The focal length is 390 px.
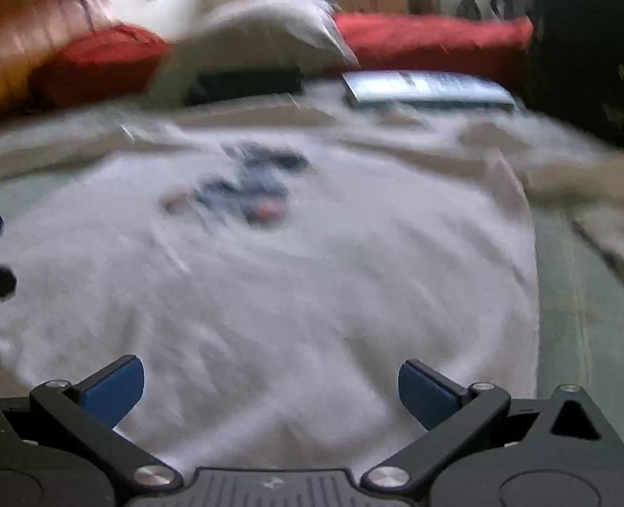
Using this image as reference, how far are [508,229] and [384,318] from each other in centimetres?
11.6

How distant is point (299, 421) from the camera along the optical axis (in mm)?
141

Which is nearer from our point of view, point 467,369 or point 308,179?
point 467,369

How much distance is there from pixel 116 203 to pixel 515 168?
33.2 centimetres

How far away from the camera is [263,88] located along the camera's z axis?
655 millimetres

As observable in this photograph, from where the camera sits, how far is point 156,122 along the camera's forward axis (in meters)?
0.62

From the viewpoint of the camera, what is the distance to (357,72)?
0.78 metres

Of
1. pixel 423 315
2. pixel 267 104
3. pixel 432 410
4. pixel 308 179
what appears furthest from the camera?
pixel 267 104

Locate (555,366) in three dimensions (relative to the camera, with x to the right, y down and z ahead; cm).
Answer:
(11.5, 5.0, 15.4)

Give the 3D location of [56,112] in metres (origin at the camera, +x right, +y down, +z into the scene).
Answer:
(-0.731, -0.422, 0.930)

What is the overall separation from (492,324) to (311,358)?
0.09 meters

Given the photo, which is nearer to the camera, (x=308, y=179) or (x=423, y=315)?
(x=423, y=315)

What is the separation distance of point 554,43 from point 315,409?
2.270 ft

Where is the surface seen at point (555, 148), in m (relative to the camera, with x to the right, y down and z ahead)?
(0.304, -0.130, 0.413)

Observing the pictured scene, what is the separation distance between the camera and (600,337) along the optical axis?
0.541 feet

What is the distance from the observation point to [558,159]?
0.29 meters

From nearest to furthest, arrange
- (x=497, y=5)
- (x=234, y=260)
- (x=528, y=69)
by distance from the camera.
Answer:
(x=234, y=260), (x=528, y=69), (x=497, y=5)

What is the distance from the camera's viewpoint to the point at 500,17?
4.879 ft

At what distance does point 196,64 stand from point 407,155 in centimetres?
57.9

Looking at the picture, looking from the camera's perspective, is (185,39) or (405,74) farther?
(185,39)

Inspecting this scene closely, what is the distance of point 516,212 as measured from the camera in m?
0.25

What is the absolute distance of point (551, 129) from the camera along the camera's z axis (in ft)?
1.62

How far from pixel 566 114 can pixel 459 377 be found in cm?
59.0
